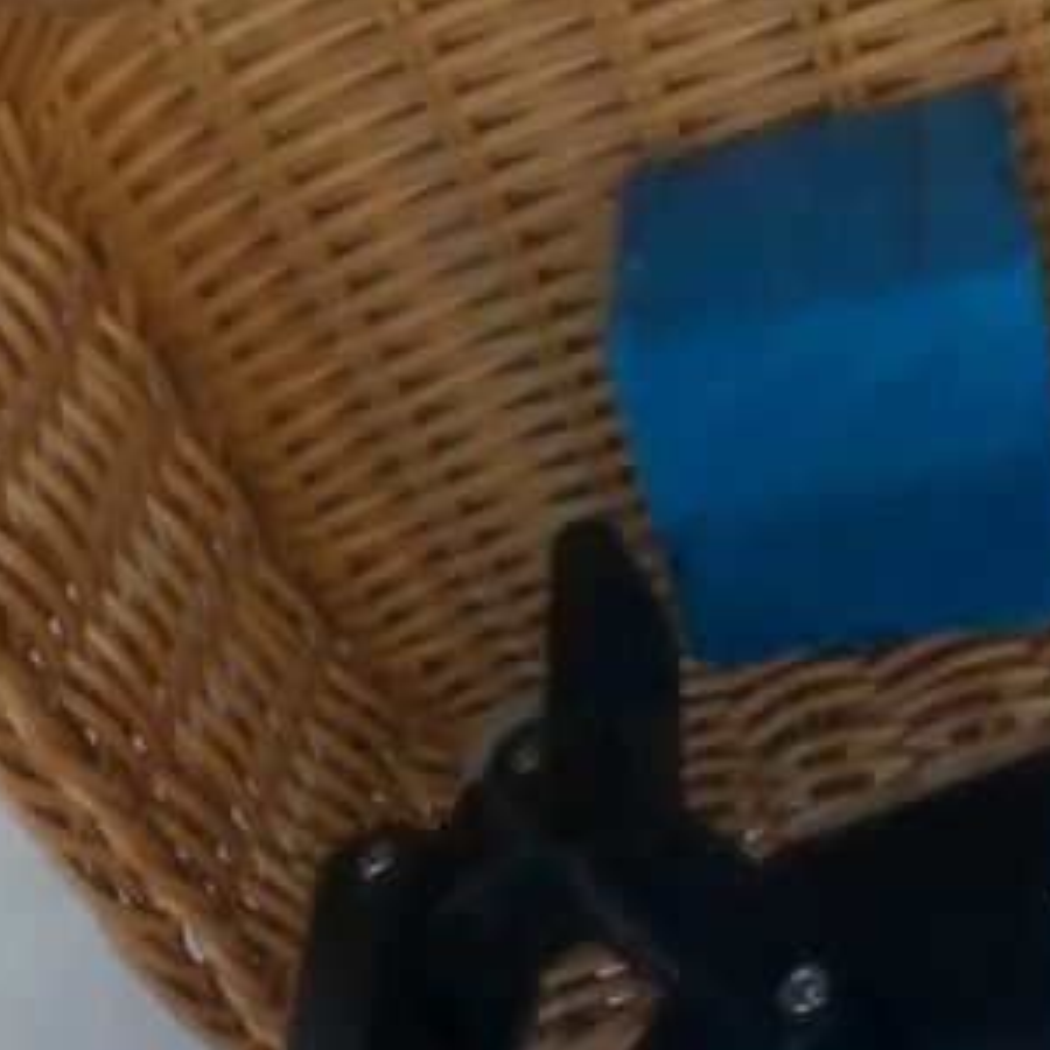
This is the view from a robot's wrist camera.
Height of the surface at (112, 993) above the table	0.0 centimeters
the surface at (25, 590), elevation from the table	5.5 centimeters
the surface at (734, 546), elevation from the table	7.1 centimeters
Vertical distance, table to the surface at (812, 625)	7.2 centimeters
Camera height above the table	28.1 centimeters
